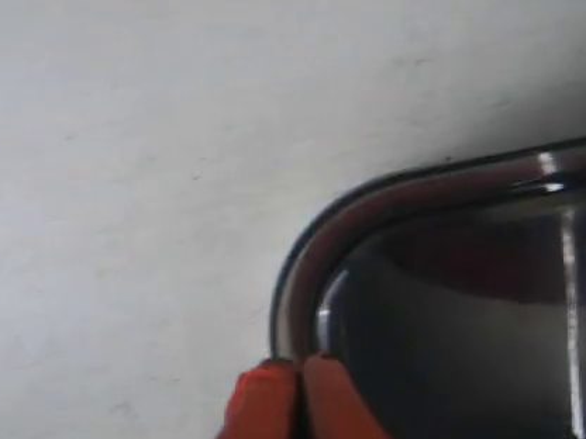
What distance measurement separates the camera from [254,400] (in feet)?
0.324

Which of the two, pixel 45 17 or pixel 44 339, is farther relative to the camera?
pixel 44 339

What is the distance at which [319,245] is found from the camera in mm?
177

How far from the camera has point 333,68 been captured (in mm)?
227

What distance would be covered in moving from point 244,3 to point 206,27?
1.4 centimetres

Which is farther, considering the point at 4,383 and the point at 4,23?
the point at 4,383

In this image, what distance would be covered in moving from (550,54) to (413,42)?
45mm

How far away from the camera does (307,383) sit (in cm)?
10.4

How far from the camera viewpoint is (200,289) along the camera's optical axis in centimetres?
24.0

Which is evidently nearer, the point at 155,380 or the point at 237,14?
the point at 237,14

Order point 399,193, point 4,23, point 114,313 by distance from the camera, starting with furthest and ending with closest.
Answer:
point 114,313, point 4,23, point 399,193

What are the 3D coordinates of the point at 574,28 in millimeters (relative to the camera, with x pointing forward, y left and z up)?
(229, -91, 62)

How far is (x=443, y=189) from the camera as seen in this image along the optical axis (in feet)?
0.567

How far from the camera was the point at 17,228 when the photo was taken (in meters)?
0.233

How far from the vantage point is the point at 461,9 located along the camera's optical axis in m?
0.226

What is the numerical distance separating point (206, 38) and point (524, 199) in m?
0.112

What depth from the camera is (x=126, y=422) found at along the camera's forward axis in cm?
24.8

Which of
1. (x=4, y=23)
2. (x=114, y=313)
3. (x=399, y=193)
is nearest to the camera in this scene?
(x=399, y=193)

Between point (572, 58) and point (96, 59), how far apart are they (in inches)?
6.10

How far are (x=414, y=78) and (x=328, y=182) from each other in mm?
44

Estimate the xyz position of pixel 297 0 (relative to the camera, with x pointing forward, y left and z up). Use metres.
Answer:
(0.222, -0.002, 0.070)

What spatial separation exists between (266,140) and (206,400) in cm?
9.6

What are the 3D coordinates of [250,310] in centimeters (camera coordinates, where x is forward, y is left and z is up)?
(24.2, 1.5, -3.2)
